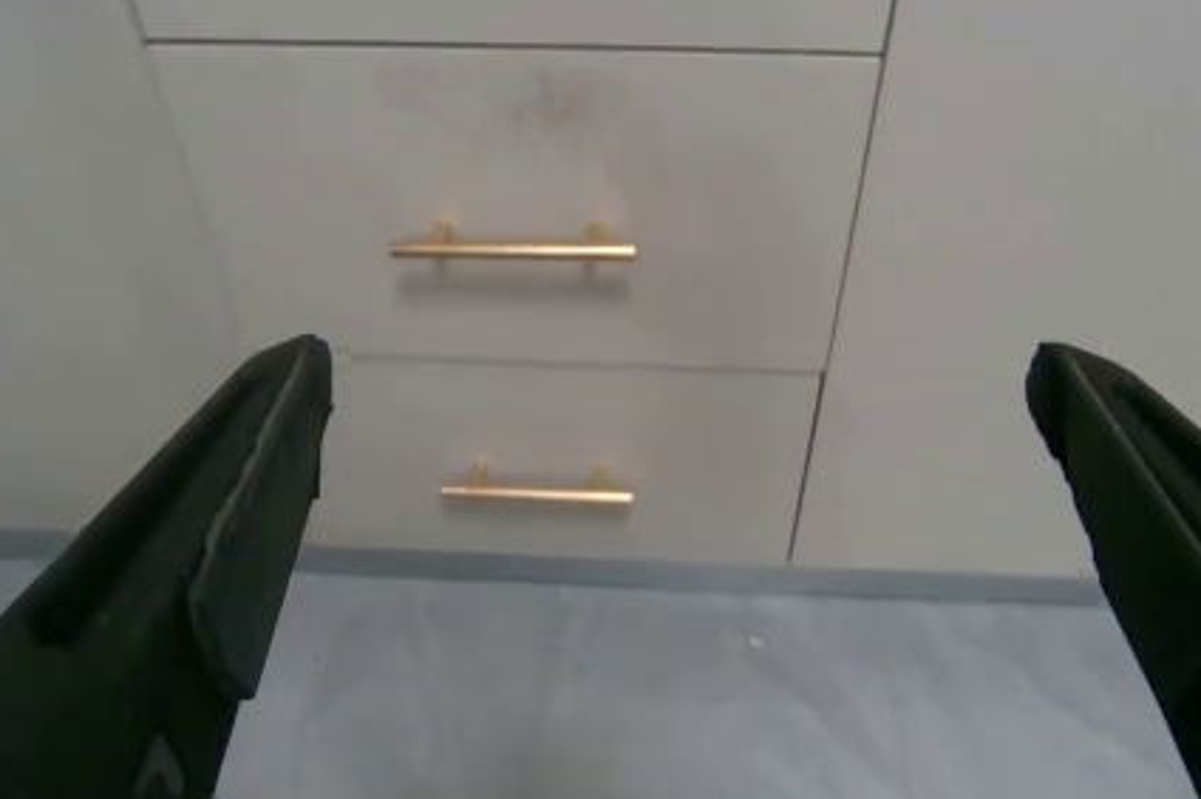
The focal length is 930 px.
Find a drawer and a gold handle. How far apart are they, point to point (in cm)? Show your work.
Drawer: pixel (349, 140), depth ≈ 53.2 cm
Gold handle: pixel (601, 494), depth ≈ 69.4 cm
Difference across the image ≈ 26.2 cm
Depth difference = 69.4 - 53.2 = 16.2 cm
Straight-line distance = sqrt(difference across the image^2 + depth difference^2) = sqrt(26.2^2 + 16.2^2) = 30.8 cm
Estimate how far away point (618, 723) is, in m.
0.78
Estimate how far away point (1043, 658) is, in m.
0.82
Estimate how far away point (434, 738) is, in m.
0.77
